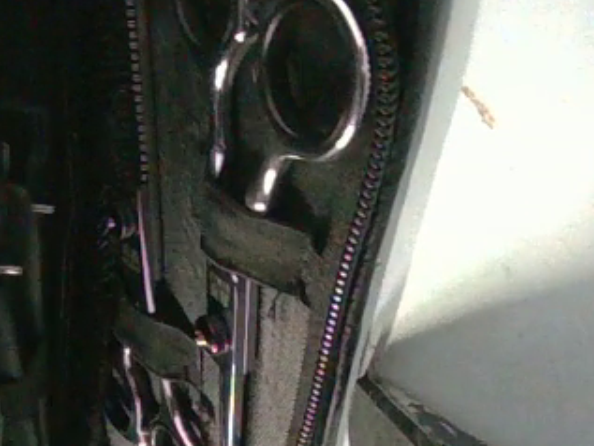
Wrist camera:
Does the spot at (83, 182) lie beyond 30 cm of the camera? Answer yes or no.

No.

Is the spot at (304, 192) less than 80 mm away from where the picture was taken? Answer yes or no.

No.

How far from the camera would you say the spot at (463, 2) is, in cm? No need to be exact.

12 cm.

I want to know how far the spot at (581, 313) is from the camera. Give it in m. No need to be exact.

0.11 m.

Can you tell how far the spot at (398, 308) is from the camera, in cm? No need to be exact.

14 cm.

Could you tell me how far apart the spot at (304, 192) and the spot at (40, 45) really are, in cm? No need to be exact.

6 cm.

